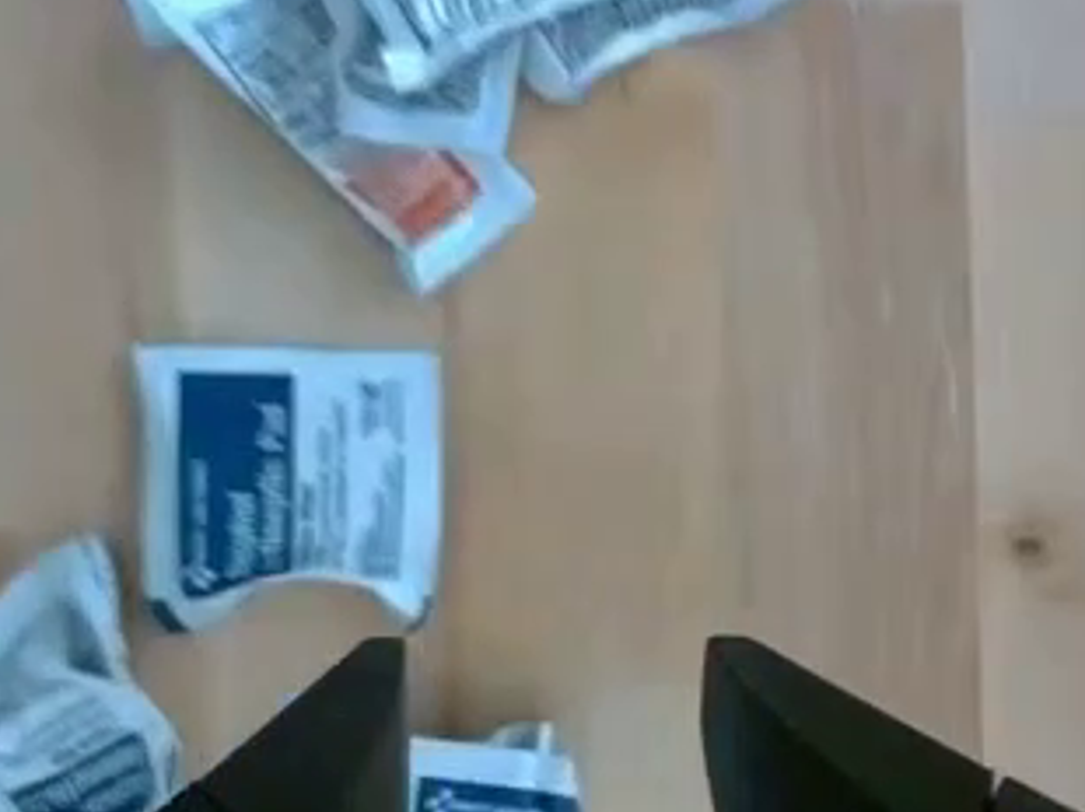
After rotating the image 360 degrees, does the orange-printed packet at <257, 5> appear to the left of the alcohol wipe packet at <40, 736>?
no
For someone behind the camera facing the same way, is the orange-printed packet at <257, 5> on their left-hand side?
yes
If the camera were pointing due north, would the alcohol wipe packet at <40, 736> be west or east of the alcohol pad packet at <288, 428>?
west
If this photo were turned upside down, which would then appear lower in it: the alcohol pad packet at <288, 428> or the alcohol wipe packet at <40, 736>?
the alcohol pad packet
